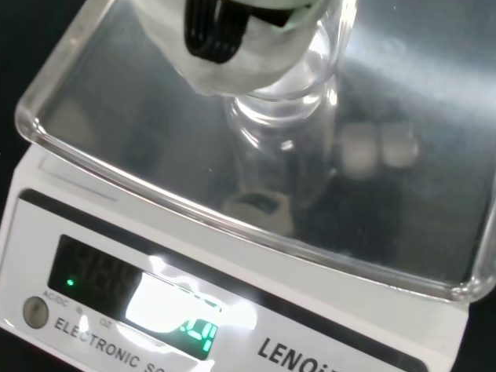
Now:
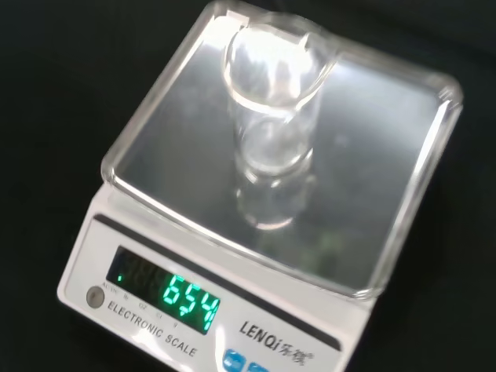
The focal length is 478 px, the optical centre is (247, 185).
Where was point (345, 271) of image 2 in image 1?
[425, 252]
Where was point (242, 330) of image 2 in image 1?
[261, 353]
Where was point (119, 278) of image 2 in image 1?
[69, 282]
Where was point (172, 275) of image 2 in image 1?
[145, 273]
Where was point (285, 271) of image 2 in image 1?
[324, 259]
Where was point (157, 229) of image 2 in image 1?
[116, 206]
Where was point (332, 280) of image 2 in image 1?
[405, 269]
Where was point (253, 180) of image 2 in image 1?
[261, 117]
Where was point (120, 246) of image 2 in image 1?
[64, 236]
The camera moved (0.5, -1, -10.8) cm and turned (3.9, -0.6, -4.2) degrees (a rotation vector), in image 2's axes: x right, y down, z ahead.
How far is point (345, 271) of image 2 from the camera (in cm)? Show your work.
In image 1: (425, 252)
Lens distortion: small
Without the rotation = (425, 252) rotated by (-3.9, 0.6, 4.2) degrees = (426, 299)
Shift in x = 426 − 345 = 81 px
Pixels from centre = 426 − 247 = 179 px
Depth = (focal length × move right − pixels from centre × move ahead) / shift = (478 × 0.5 − 179 × (-10.8)) / 81 = (239 − (-1933.2)) / 81 = 2172.2 / 81 = 26.8 cm
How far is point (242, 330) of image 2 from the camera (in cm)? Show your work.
In image 1: (261, 353)
Lens distortion: small
Without the rotation = (261, 353) rotated by (-3.9, 0.6, 4.2) degrees = (253, 391)
Shift in y = 391 − 330 = 61 px
Pixels from centre = 391 − 185 = 206 px
Depth = (focal length × move down − pixels from centre × move ahead) / shift = (478 × (-1) − 206 × (-10.8)) / 61 = (-478 − (-2224.8)) / 61 = 1746.8 / 61 = 28.6 cm
